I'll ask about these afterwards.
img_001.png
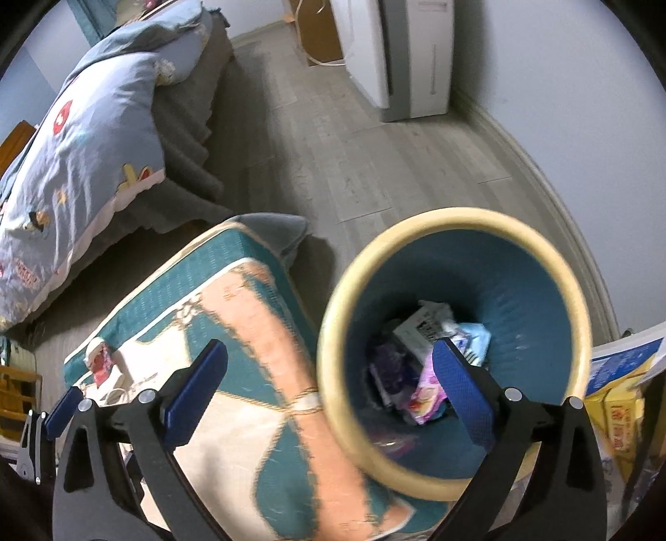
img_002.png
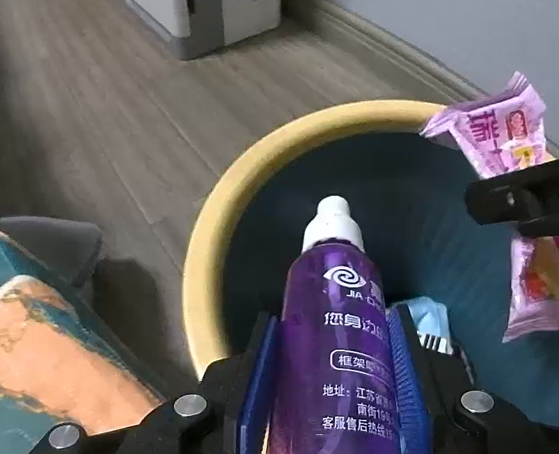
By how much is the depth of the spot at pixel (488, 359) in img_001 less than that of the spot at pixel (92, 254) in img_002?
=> 7 centimetres.
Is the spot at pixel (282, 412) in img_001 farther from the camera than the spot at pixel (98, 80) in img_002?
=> No.
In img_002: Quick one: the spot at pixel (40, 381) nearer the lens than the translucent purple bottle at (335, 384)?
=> No.
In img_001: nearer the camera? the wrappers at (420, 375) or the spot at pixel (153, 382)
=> The spot at pixel (153, 382).
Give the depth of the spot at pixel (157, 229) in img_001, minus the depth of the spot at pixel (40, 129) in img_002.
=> -22 centimetres.
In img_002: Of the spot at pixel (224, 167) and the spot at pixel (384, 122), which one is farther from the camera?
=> The spot at pixel (224, 167).
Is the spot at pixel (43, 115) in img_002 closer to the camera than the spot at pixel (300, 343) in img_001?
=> No.
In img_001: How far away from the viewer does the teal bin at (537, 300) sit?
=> Roughly 21 centimetres.
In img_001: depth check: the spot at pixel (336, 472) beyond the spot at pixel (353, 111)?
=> No.
